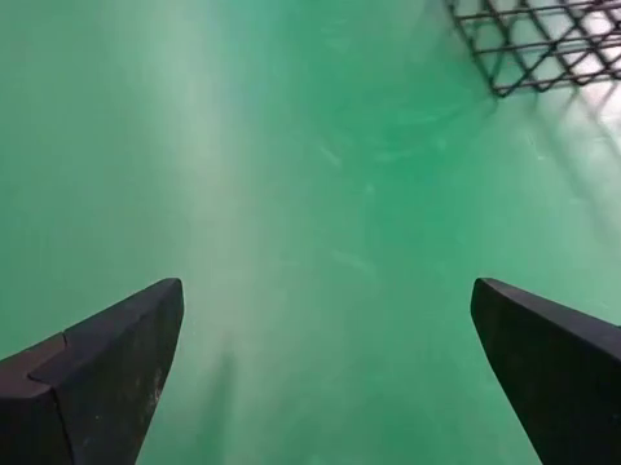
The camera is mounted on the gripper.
### Please report the distance between the lens and the point at x=202, y=221.
a: 4.4cm
b: 41.1cm
c: 9.3cm
d: 19.6cm
d

### What is the true 3D distance from the point at x=427, y=178 to the point at x=615, y=134?
a: 17.8cm
b: 11.5cm
c: 27.4cm
b

### What's the range from the camera to the point at x=615, y=134?
a: 49.0cm
b: 215.2cm
c: 102.7cm
d: 23.4cm
d

### What's the distance to the point at x=267, y=213 from the camera position?
a: 20.0cm
b: 29.0cm
a

### How far off is the point at x=461, y=235 from whoever took this picture?
a: 20.2cm
b: 10.3cm
a

### Report the depth value at the point at x=427, y=178.
a: 10.0cm
b: 21.4cm
b

